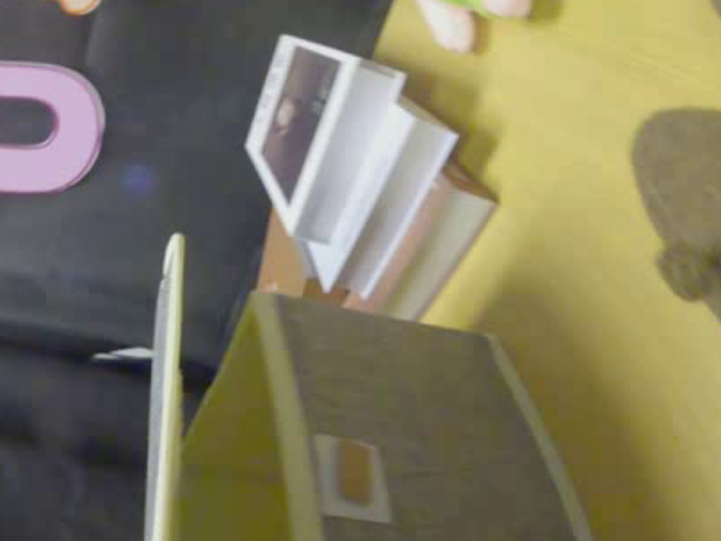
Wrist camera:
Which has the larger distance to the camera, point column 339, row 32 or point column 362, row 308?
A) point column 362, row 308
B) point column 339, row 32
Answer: B
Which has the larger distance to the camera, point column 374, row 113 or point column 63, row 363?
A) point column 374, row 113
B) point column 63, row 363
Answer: B
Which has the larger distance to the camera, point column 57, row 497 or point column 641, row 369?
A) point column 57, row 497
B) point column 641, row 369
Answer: A
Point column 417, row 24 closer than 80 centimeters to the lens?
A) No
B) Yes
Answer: B
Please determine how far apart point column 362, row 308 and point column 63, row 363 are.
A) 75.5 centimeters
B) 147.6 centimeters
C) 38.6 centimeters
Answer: A
